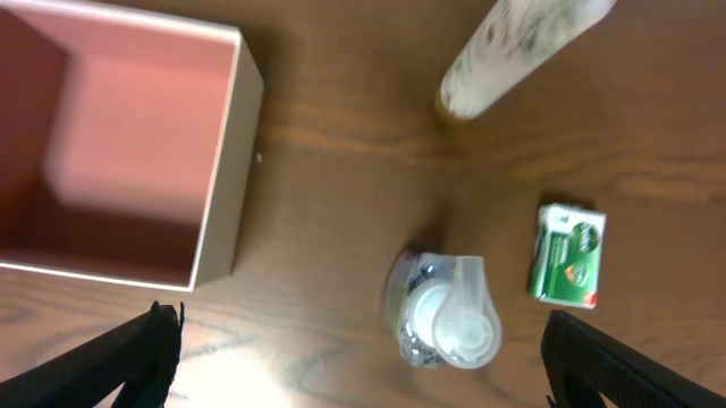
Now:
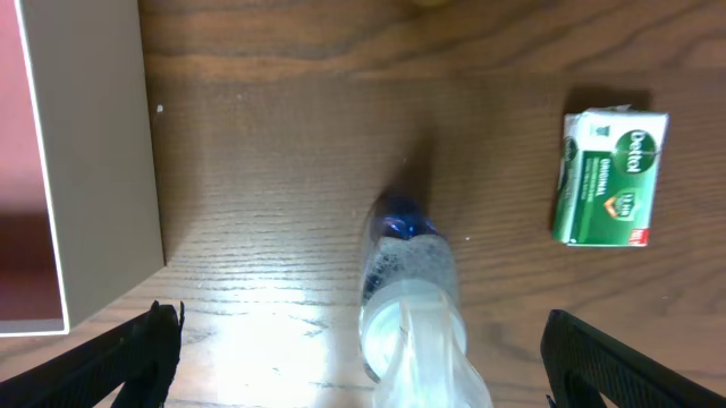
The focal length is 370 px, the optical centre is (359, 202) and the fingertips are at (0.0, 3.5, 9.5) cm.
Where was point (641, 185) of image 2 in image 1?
[589, 260]
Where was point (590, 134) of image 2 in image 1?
[555, 220]
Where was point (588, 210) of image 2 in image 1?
[554, 273]
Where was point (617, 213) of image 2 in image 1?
[574, 279]
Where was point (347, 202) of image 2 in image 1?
[381, 247]
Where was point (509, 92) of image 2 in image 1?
[502, 187]
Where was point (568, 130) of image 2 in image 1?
[541, 217]
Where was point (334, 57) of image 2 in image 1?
[387, 145]
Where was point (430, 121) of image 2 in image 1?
[447, 198]
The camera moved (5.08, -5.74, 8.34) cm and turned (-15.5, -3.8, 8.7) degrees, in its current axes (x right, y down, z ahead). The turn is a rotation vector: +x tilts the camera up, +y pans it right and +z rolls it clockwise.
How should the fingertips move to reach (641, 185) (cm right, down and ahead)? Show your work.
Same point in image 1: (589, 260)
Lens distortion: small
Without the rotation = (589, 260) rotated by (15.5, 3.8, -8.7) degrees = (625, 121)
Shift in y = 121 - 185 = -64 px
Pixels from centre = 121 - 202 = -81 px
Depth = (focal length · move down - pixels from centre · move ahead) / shift = (370 · (-5.74) - (-81) · 8.34) / (-64) = (-2123.8 - (-675.54)) / (-64) = -1448.26 / (-64) = 22.6 cm
Right of the camera ≈ 17.5 cm
Down from the camera ≈ -1.0 cm
From the fingertips = (right, down, depth) - fingertips = (17.5, -1.0, 22.6) - (0.0, 3.5, 9.5) = (17.5, -4.5, 13.1) cm
Would the fingertips close on that exact spot? no
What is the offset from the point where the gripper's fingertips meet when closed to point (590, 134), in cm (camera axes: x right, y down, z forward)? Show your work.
Same point in image 1: (555, 220)
Lens distortion: small
Without the rotation = (555, 220) rotated by (15.5, 3.8, -8.7) degrees = (588, 83)
Shift in y = 83 - 134 = -51 px
Pixels from centre = 83 - 202 = -119 px
Depth = (focal length · move down - pixels from centre · move ahead) / shift = (370 · (-5.74) - (-119) · 8.34) / (-51) = (-2123.8 - (-992.46)) / (-51) = -1131.34 / (-51) = 22.2 cm
Right of the camera = (x - centre x) · depth / focal length = (590 - 359) · 22.2 / 370 = 13.9 cm
Down from the camera = (y - centre y) · depth / focal length = (134 - 202) · 22.2 / 370 = -4.1 cm
From the fingertips = (right, down, depth) - fingertips = (13.9, -4.1, 22.2) - (0.0, 3.5, 9.5) = (13.9, -7.6, 12.7) cm
Would the fingertips close on that exact spot? no
